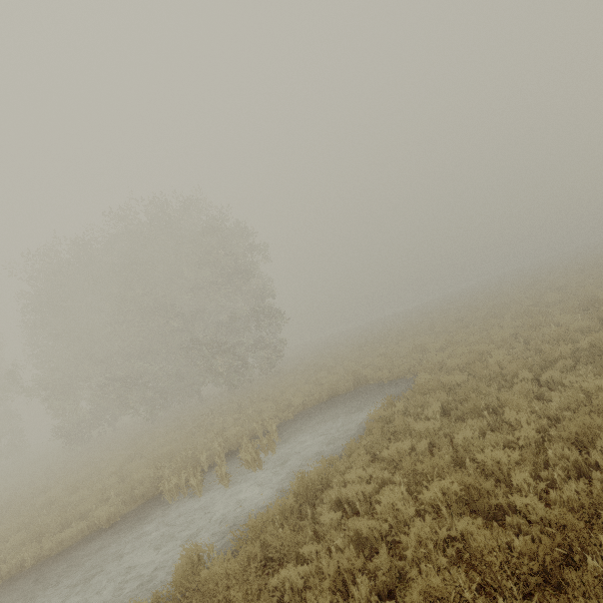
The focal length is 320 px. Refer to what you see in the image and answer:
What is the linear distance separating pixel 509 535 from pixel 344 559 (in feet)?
6.81

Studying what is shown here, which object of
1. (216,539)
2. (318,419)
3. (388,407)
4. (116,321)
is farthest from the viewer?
(116,321)

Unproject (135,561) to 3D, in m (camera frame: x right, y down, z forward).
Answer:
(-3.80, 5.94, 7.29)

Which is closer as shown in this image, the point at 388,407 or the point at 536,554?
the point at 536,554

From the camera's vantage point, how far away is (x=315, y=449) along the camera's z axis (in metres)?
9.85

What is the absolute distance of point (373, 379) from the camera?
15.4 m

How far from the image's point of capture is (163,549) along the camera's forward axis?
24.2 feet

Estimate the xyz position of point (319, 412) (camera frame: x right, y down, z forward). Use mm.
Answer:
(768, 4713, 13497)

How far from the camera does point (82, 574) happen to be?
7504 millimetres

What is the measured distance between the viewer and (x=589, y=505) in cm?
404

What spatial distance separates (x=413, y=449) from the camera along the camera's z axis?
7.22 metres

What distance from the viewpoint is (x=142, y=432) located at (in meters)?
22.2

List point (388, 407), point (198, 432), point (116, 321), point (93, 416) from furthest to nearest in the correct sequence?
point (93, 416), point (116, 321), point (198, 432), point (388, 407)

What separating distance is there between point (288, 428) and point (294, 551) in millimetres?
7878

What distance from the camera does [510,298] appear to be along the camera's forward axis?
23044 millimetres

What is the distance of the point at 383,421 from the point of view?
8.94 m

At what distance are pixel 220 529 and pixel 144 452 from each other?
10451mm

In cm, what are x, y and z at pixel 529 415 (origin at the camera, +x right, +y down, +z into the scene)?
(445, 224, 626)

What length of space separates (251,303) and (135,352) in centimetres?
992

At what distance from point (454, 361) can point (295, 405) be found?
735cm

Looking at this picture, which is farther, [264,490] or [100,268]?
[100,268]

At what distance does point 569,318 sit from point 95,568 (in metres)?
16.6

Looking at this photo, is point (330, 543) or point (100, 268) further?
point (100, 268)
